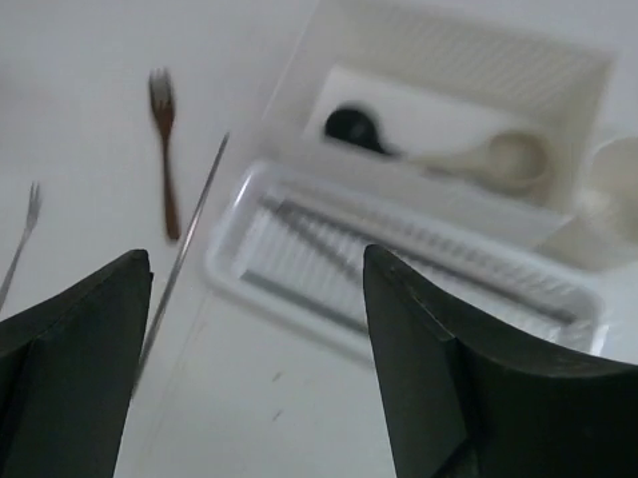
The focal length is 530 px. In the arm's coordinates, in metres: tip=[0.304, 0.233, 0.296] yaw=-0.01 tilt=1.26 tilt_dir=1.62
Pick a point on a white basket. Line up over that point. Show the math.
White basket: at (546, 82)
Going straight down, the gripper lands at: (335, 346)
Error right in the picture ≈ 0.166 m
Error up in the picture ≈ 0.174 m
Picture right, in the arm's axes = (cos(yaw), sin(yaw)) = (cos(-0.01), sin(-0.01)) = (1.000, -0.010)
Picture up, in the arm's axes = (-sin(yaw), cos(yaw)) = (0.010, 1.000)
Move = error right × picture right + error up × picture up = 0.166 × (1.000, -0.010) + 0.174 × (0.010, 1.000) = (0.168, 0.172) m
New position = tip + move = (0.304, 0.233) + (0.168, 0.172) = (0.472, 0.405) m
Length of the move = √(0.168² + 0.172²) = 0.240 m
Lined up before the move (within 0.02 m)? 0.240 ≥ 0.02, so no
